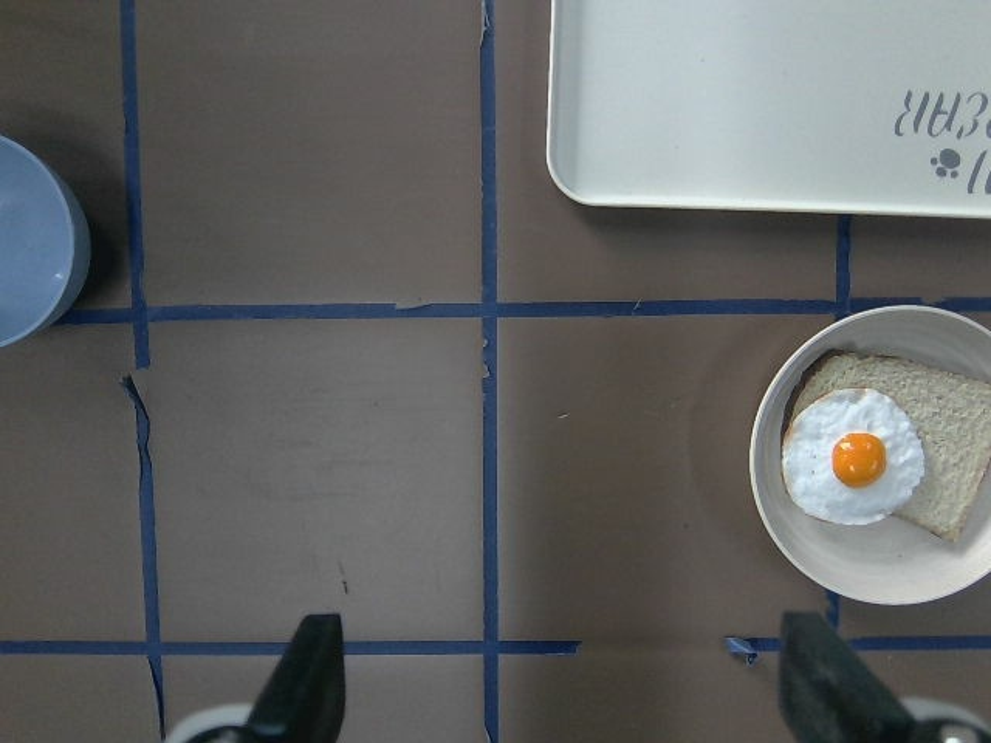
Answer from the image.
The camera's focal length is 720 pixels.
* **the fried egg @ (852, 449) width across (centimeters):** 9.2
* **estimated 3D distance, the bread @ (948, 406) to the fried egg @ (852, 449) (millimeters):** 77
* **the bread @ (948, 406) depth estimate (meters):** 0.478
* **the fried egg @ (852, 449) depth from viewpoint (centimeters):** 46.6
